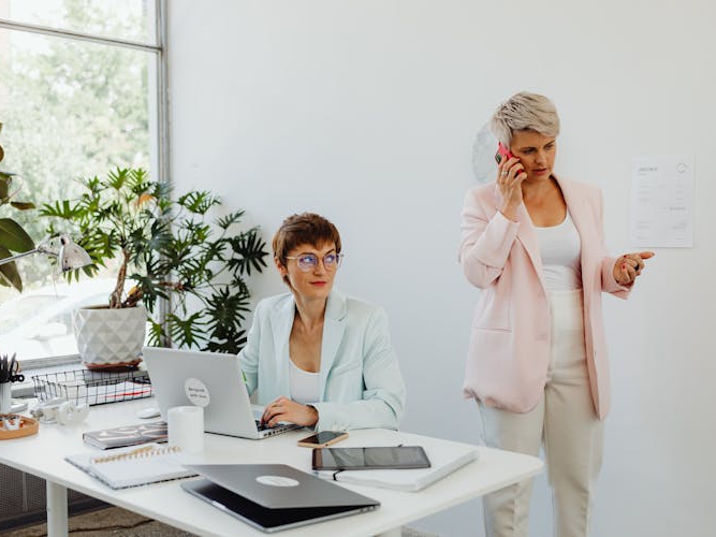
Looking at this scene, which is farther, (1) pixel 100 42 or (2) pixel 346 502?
(1) pixel 100 42

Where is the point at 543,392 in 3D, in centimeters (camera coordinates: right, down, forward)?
(54, 36, 247)

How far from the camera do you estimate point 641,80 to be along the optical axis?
9.62 feet

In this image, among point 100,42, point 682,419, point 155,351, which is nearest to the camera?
point 155,351

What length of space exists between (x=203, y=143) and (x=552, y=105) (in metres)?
2.72

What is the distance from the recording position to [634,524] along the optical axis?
301 cm

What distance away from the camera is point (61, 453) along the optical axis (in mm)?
2096

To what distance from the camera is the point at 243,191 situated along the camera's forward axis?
4483 millimetres

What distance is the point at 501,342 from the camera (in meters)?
2.48

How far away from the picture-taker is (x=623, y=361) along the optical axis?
3.02 m

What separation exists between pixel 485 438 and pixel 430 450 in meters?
0.60

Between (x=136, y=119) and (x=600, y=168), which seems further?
(x=136, y=119)

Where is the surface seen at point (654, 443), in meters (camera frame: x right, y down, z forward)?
(1.03, 0.60, 2.95)

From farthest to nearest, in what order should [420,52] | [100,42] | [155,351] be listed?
1. [100,42]
2. [420,52]
3. [155,351]

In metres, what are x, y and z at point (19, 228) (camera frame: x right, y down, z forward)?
(-1.40, -0.17, 3.52)

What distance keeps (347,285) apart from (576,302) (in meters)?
1.61

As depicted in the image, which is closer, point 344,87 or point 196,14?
point 344,87

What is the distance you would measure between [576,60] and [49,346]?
299 centimetres

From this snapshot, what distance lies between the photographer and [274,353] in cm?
255

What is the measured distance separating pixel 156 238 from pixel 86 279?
1.91ft

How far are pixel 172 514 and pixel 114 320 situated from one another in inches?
103

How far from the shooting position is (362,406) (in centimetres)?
229

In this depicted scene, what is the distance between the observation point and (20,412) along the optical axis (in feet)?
8.57
